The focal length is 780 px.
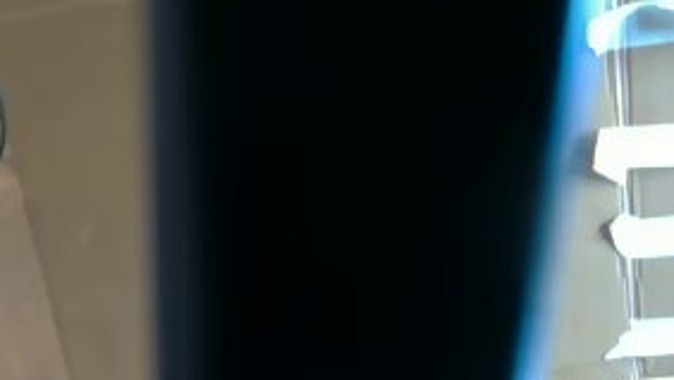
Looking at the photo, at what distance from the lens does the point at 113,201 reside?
98.3cm

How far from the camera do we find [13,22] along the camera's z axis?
3.089ft

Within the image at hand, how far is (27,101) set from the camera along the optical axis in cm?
95.7

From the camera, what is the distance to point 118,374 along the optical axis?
101.9 cm

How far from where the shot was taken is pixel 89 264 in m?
0.99

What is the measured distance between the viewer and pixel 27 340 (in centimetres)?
88.2

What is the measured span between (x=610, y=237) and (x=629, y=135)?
0.12 m

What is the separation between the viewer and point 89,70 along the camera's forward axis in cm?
95.7

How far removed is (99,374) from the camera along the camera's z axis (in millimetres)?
1016

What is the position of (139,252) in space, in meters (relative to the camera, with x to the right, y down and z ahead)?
(-0.260, 0.081, 0.997)

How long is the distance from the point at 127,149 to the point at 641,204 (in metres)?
0.63

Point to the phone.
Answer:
(354, 268)

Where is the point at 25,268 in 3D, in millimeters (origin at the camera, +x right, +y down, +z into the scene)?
(-386, 96, 923)
